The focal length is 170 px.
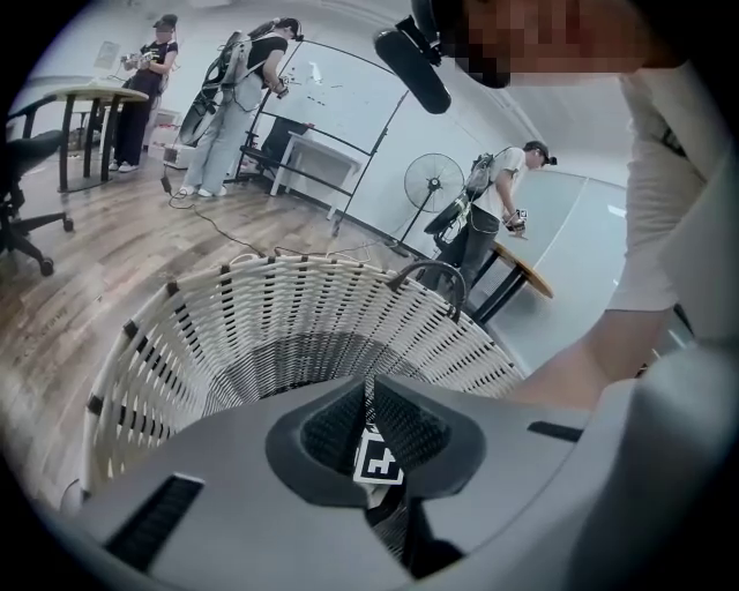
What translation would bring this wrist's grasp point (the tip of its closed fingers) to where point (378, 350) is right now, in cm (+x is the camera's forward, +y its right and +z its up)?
(22.4, 1.5, -6.4)

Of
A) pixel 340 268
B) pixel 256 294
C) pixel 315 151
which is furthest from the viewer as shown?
pixel 315 151

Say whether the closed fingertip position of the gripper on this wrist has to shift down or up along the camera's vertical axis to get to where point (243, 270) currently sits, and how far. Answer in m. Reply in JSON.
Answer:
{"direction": "up", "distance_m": 0.072}

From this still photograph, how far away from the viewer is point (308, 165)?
202.0 centimetres

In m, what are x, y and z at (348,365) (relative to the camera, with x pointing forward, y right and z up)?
(0.352, -0.039, -0.158)

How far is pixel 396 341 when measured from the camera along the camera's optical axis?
0.316 m

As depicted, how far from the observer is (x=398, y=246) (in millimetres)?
2644

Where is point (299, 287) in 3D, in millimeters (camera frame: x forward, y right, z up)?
(204, -81, 4)

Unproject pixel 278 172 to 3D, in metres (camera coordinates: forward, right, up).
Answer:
(1.634, -0.996, 1.352)

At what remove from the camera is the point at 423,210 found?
2.190 m

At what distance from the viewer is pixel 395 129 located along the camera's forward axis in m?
1.855

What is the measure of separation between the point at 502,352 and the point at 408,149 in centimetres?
277.0

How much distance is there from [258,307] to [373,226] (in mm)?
2640

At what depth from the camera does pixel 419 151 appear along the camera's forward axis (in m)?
2.029

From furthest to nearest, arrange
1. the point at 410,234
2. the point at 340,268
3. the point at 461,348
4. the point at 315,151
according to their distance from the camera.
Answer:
the point at 410,234, the point at 315,151, the point at 461,348, the point at 340,268

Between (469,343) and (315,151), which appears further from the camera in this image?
(315,151)

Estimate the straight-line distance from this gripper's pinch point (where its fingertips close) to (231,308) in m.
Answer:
0.146

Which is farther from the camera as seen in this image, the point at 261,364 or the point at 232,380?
the point at 261,364

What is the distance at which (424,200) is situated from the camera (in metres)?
2.125

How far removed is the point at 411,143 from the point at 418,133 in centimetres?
19.4

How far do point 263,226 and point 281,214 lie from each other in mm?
432

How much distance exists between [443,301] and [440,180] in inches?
94.93

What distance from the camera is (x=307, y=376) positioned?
33.2cm

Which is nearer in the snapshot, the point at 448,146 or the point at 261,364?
the point at 261,364

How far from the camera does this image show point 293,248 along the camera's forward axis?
1025 mm

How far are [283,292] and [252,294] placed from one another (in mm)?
37

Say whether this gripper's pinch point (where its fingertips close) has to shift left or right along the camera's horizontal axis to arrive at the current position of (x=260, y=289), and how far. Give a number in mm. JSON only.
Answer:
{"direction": "left", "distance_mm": 117}
